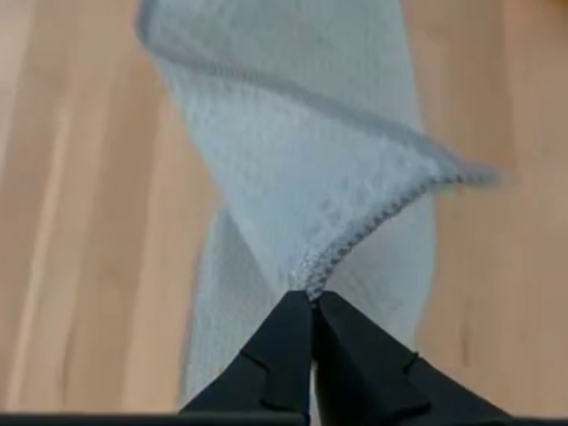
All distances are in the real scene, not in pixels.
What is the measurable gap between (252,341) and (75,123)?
1.342 feet

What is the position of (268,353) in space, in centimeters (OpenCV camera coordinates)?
(-0.2, 2.1, 7.4)

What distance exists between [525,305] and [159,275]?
0.862ft

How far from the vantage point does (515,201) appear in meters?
0.37

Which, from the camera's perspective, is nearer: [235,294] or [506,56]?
[235,294]

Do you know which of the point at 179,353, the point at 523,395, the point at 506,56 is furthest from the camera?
the point at 506,56

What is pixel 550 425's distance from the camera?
0.04 metres

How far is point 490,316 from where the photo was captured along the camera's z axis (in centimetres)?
34.5

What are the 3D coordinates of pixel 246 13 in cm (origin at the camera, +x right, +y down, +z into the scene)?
(-1.3, -6.8, 17.3)

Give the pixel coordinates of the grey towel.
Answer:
(315,265)

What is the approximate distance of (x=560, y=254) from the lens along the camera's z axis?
35.2 cm

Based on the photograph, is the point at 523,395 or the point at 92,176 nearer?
the point at 523,395

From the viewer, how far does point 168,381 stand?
35.7cm

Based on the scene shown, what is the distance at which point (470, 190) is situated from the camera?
1.228 feet

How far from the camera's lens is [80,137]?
16.92 inches

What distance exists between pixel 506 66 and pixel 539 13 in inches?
2.20

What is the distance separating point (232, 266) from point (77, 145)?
179 mm

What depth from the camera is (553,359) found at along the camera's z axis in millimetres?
332
